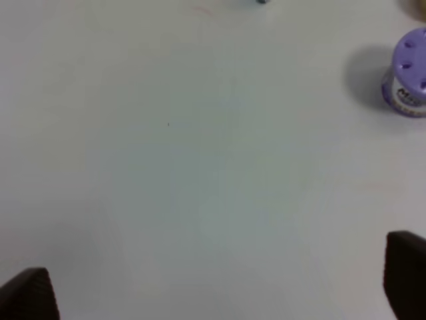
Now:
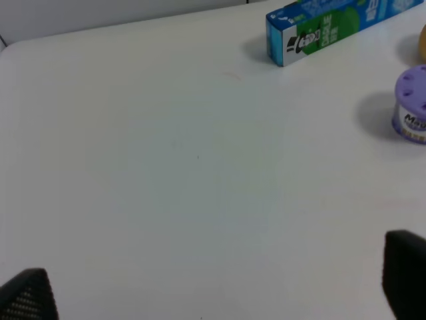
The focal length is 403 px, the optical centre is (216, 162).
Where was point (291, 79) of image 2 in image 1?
[275, 22]
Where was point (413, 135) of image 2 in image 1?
[403, 108]
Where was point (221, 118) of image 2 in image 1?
[194, 71]
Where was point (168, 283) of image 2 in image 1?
[139, 272]
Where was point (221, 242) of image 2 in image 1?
[195, 227]
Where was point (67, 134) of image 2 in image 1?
[10, 85]
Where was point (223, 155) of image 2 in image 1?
[196, 121]
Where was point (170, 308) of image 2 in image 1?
[142, 299]
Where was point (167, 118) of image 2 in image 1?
[130, 68]
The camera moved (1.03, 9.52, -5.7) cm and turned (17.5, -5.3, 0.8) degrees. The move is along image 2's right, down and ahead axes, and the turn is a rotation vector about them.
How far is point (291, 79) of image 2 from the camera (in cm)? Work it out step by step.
Same point in image 1: (275, 22)
Lens distortion: small
With the camera's turn undone = (275, 22) rotated by (-17.5, 5.3, -0.8) degrees = (308, 148)
Disparity in y = 148 - 79 = 69 px
Pixels from centre = 148 - 162 = -14 px
Depth = (focal length * move down - pixels from centre * move ahead) / disparity = (403 * 9.52 - (-14) * (-5.7)) / 69 = (3836.56 - 79.8) / 69 = 3756.76 / 69 = 54.4 cm
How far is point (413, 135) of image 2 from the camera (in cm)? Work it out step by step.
Same point in image 1: (403, 108)
Lens distortion: small
With the camera's turn undone = (403, 108) rotated by (-17.5, 5.3, -0.8) degrees = (452, 230)
Disparity in y = 230 - 135 = 95 px
Pixels from centre = 230 - 162 = 68 px
Depth = (focal length * move down - pixels from centre * move ahead) / disparity = (403 * 9.52 - 68 * (-5.7)) / 95 = (3836.56 - (-387.6)) / 95 = 4224.16 / 95 = 44.5 cm
